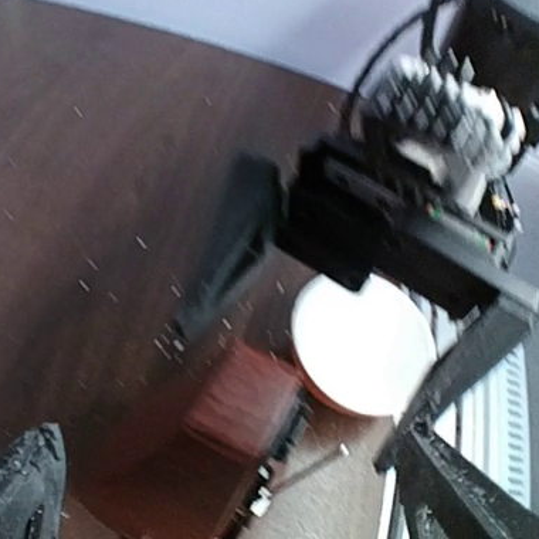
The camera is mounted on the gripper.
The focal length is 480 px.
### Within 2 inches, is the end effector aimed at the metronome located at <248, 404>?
Yes

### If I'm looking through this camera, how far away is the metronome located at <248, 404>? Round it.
Roughly 5 inches

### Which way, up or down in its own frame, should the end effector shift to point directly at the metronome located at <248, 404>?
Down

